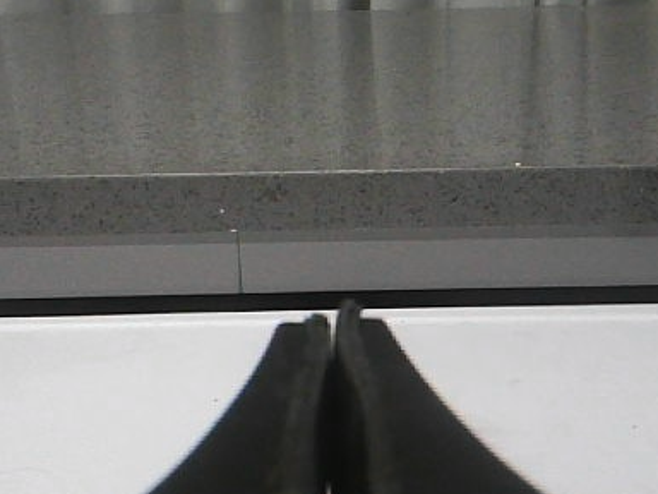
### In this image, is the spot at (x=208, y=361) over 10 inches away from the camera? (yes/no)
yes

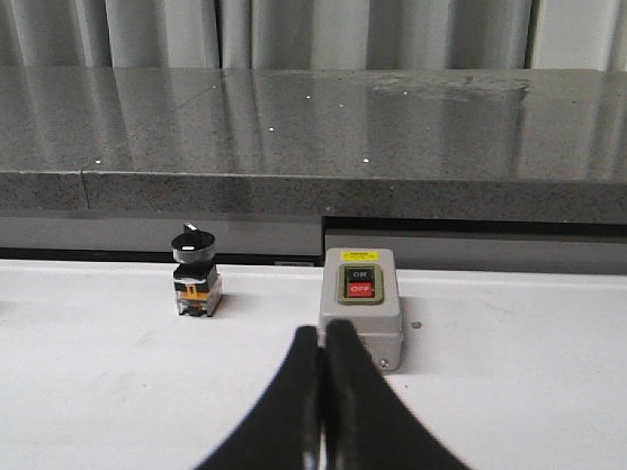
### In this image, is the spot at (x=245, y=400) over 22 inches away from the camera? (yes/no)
no

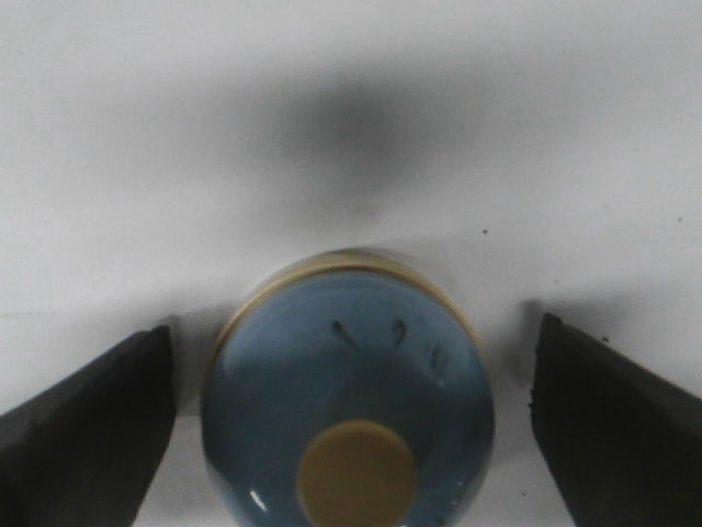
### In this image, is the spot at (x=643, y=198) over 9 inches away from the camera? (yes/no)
no

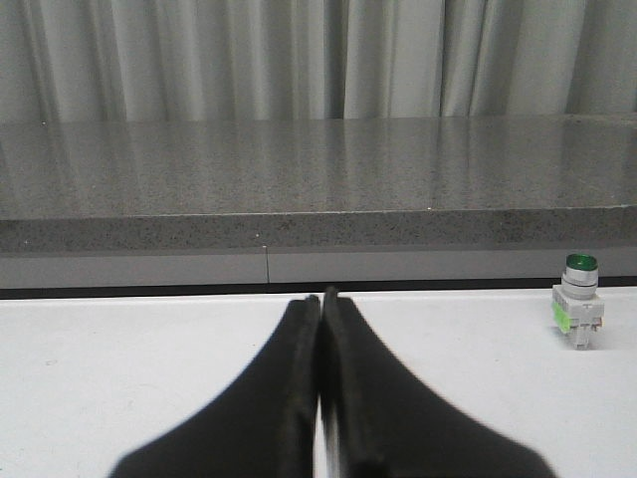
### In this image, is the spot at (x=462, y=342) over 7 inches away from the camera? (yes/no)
yes

